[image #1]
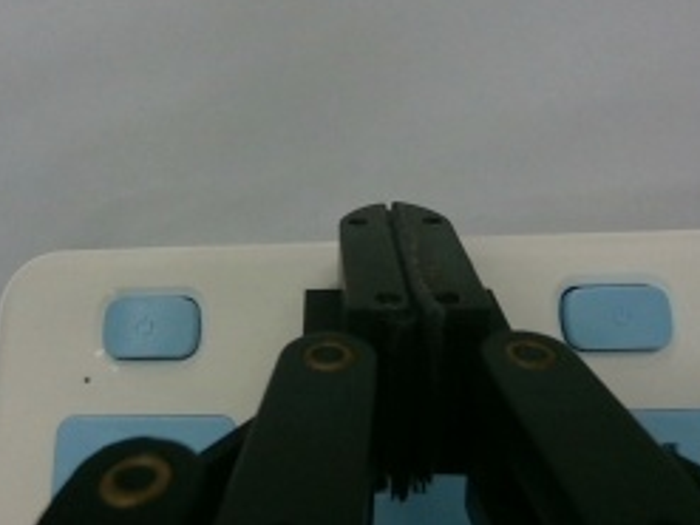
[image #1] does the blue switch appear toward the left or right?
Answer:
right
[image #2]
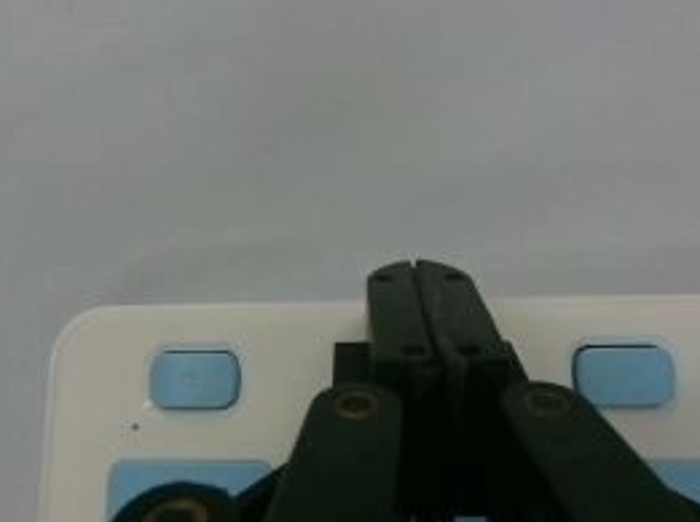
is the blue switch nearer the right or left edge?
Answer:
left
